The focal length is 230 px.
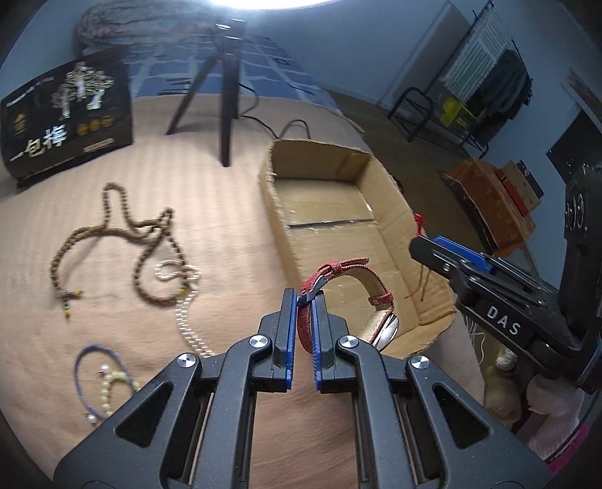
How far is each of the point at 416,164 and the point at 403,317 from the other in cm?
141.6

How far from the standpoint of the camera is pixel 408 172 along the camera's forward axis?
4.102 feet

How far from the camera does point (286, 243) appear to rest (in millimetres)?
201

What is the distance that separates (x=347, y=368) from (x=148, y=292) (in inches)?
7.63

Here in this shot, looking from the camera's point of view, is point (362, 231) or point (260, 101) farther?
point (260, 101)

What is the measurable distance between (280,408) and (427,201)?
1280mm

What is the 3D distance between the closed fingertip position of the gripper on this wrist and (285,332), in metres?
0.05

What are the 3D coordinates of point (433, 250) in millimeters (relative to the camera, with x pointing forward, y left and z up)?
(145, -93, -9)

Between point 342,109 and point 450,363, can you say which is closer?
point 450,363

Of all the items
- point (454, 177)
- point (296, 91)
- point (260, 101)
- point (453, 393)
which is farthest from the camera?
point (454, 177)

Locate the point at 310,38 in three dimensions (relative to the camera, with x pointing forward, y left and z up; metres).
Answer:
(1.163, -0.066, 1.373)

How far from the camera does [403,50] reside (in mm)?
1318

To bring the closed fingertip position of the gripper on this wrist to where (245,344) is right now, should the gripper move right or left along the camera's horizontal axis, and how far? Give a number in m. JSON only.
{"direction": "left", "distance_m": 0.020}

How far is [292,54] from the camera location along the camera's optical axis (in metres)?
1.26

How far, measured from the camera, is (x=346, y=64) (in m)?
1.42

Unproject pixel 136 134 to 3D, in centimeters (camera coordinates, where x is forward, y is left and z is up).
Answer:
(27.2, 26.2, 16.2)

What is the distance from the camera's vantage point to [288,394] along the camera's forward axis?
0.584 feet

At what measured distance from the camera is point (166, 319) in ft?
0.57

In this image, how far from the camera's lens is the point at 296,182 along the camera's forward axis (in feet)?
1.04

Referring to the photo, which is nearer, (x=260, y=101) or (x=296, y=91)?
(x=260, y=101)

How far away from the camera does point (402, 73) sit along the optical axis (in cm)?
153.4

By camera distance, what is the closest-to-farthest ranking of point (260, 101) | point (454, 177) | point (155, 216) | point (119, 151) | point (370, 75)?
1. point (155, 216)
2. point (119, 151)
3. point (260, 101)
4. point (454, 177)
5. point (370, 75)

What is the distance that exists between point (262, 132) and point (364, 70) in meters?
1.73

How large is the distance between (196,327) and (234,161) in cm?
23.1

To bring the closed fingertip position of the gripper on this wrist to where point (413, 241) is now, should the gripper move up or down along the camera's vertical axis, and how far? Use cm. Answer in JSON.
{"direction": "up", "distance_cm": 3.2}

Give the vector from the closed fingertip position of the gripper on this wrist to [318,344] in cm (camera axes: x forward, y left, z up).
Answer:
(-5.0, -0.7, -0.5)

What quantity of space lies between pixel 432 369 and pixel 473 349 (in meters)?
0.37
